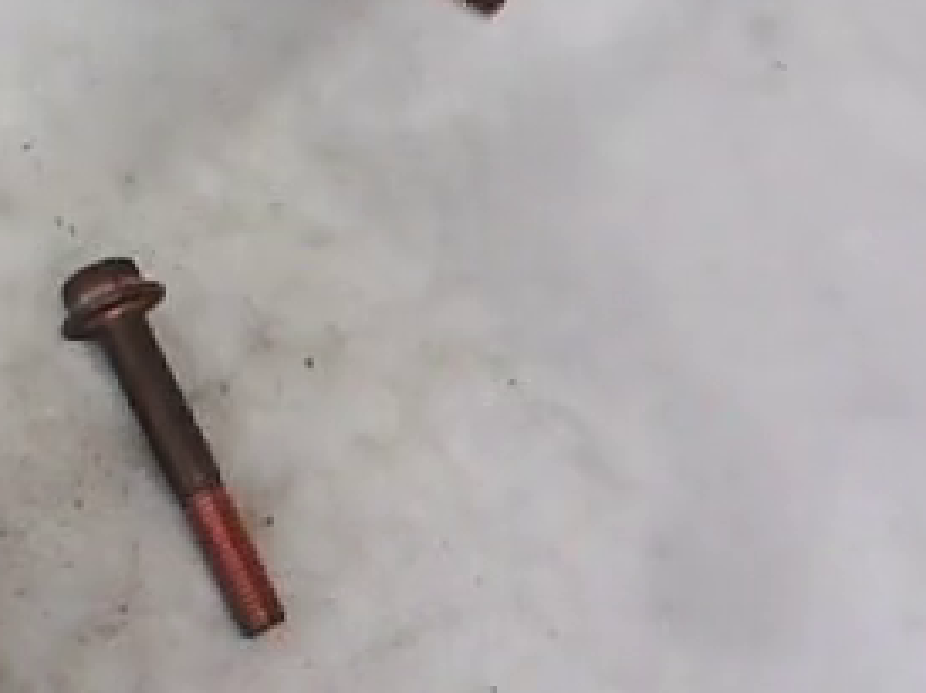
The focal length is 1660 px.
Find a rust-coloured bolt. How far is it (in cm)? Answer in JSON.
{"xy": [106, 302], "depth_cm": 30.4}
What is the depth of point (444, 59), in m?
0.37
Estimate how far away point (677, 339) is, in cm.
35.7
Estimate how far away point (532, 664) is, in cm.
31.5
